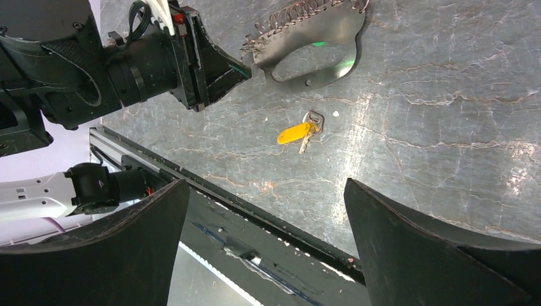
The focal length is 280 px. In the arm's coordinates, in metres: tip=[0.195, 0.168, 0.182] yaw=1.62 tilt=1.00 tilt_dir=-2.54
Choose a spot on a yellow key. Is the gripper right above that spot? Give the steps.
Yellow key: at (297, 131)
Going straight down, the gripper lands at: (373, 158)
Offset right in the image ≈ -0.085 m
Offset up in the image ≈ 0.028 m
Image right, in the arm's axes = (cos(yaw), sin(yaw)) = (cos(1.62), sin(1.62)) = (-0.049, 0.999)
Image up, in the arm's axes = (-sin(yaw), cos(yaw)) = (-0.999, -0.049)
Move = offset right * image right + offset up * image up = -0.085 * (-0.049, 0.999) + 0.028 * (-0.999, -0.049) = (-0.024, -0.086) m
Target = tip + move = (0.195, 0.168) + (-0.024, -0.086) = (0.171, 0.082) m
Length of the move = sqrt((-0.024)^2 + (-0.086)^2) = 0.089 m
Lined up (within 0.02 m)? 0.089 >= 0.02, so no
